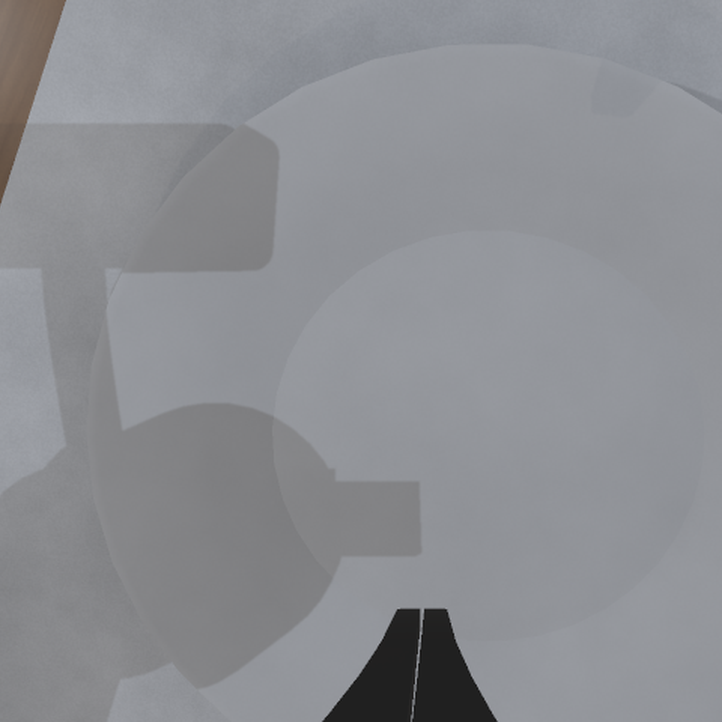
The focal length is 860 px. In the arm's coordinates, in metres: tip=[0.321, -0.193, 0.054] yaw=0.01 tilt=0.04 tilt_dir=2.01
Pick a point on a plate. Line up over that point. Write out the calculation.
Plate: at (492, 397)
Where the gripper would land: (448, 430)
Gap right in the image ≈ 0.014 m
Gap up in the image ≈ 0.010 m
Image right, in the arm's axes = (cos(yaw), sin(yaw)) = (cos(0.01), sin(0.01)) = (1.000, 0.010)
Image up, in the arm's axes = (-sin(yaw), cos(yaw)) = (-0.010, 1.000)
Move = gap right * image right + gap up * image up = 0.014 * (1.000, 0.010) + 0.010 * (-0.010, 1.000) = (0.014, 0.010) m
Target = tip + move = (0.321, -0.193) + (0.014, 0.010) = (0.335, -0.183) m
Distance to move = sqrt(0.014^2 + 0.010^2) = 0.017 m
Lined up to begin with (within 0.02 m)? 0.017 < 0.02, so yes
